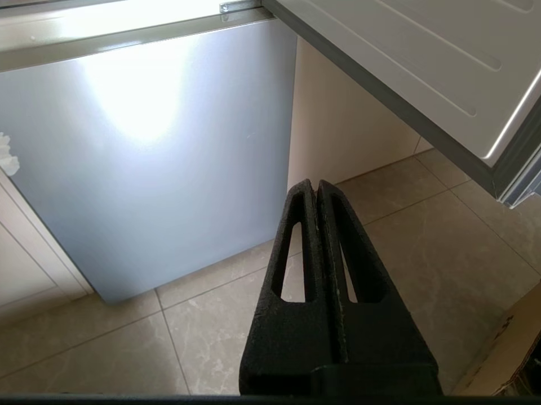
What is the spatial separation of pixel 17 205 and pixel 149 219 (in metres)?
0.277

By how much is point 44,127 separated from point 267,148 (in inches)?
18.87

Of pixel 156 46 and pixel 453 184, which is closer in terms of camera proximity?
pixel 156 46

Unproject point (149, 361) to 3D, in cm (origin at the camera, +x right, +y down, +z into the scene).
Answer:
(-33.5, 44.6, 102.2)

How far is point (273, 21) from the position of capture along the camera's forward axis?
2.305 ft

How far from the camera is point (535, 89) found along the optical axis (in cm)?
32.5

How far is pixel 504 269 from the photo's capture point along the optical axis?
1189 mm

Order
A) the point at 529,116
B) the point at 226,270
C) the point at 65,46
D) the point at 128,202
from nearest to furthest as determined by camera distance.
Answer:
the point at 529,116, the point at 65,46, the point at 128,202, the point at 226,270

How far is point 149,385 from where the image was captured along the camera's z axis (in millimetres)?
981

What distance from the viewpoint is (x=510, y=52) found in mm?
328

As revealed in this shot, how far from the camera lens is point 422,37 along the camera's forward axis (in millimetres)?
404

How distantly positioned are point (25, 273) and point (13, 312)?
0.184m

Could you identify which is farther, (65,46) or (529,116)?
(65,46)

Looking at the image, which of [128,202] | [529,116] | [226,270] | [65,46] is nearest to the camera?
[529,116]

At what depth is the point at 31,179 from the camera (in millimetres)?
708

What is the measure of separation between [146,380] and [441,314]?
880 mm

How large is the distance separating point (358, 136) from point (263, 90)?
482mm

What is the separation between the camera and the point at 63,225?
0.813 metres

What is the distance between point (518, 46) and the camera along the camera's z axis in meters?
0.320

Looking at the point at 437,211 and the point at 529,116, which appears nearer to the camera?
the point at 529,116

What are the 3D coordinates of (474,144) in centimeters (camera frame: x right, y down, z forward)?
(22.9, -6.5, 39.5)

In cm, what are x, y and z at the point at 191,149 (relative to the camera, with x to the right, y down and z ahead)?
(-17.6, -11.8, 82.6)

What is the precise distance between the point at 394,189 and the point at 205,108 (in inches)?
35.58
